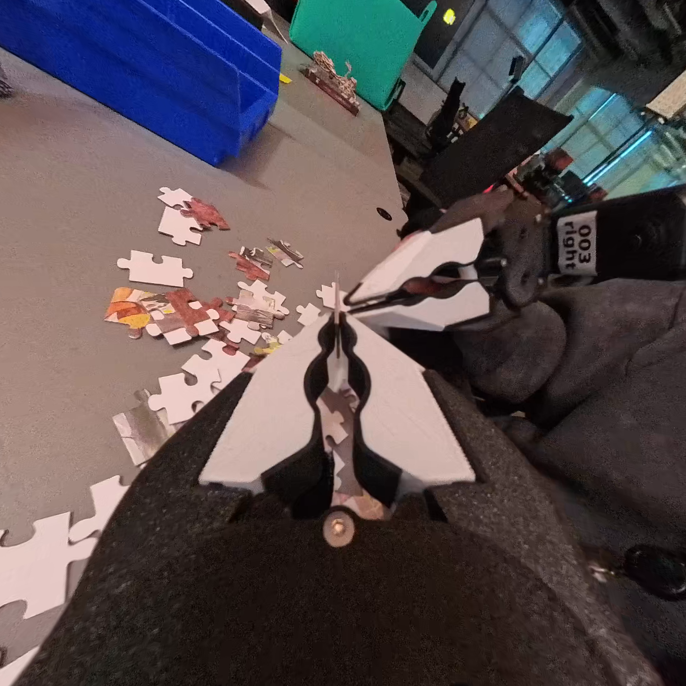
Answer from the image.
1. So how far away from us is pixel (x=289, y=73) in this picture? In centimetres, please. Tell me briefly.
Maybe 77.7 cm.
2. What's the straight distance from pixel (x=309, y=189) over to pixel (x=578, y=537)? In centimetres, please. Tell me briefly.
approx 52.9 cm
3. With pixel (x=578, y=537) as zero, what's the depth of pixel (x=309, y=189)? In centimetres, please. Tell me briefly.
15.9 cm, approximately.
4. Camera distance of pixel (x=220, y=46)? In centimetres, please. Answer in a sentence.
Its depth is about 40.1 cm.
